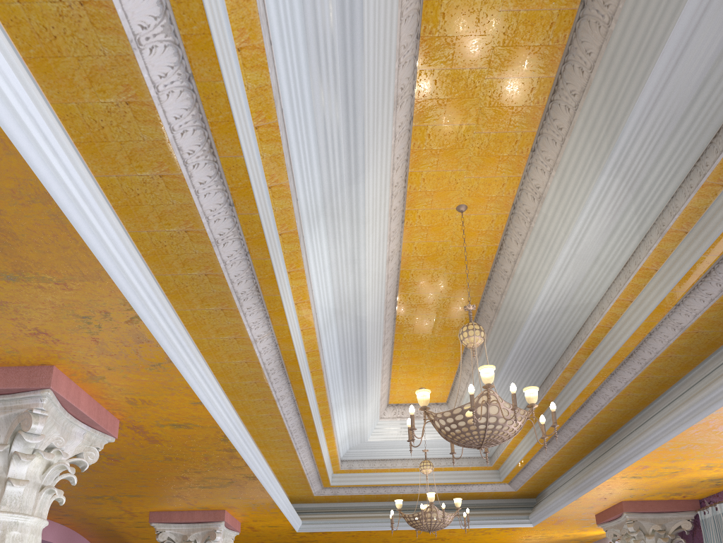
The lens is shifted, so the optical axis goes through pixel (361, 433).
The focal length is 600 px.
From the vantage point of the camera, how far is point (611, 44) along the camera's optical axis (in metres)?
3.37

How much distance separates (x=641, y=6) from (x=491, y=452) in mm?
7055

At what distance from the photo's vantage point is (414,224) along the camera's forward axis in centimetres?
522

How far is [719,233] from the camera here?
372 centimetres

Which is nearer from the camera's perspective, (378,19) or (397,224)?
(378,19)

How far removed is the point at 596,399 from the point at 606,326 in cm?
121

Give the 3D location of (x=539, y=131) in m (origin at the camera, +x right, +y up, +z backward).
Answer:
(1.25, 2.12, -4.24)

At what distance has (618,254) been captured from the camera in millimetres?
4652

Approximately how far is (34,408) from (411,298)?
387cm

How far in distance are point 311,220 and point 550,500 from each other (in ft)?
20.4

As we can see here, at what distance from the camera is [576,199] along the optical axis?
4317 mm

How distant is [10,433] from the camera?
3.87m

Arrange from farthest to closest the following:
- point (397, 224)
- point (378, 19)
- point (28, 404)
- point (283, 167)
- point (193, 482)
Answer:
point (193, 482) → point (397, 224) → point (28, 404) → point (283, 167) → point (378, 19)

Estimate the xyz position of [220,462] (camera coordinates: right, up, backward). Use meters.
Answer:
(-1.40, -0.28, -6.03)

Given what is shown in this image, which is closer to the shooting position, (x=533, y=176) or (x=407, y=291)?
(x=533, y=176)

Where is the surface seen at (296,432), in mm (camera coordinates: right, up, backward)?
(-756, 23, -7073)

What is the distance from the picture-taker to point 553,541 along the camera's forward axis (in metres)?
12.1

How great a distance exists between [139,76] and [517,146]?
2.86 metres

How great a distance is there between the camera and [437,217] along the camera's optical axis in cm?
513

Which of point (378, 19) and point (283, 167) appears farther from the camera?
point (283, 167)

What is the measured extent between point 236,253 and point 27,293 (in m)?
1.24

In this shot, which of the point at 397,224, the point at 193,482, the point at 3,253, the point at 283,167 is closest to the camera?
the point at 3,253

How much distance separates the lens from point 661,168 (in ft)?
12.6
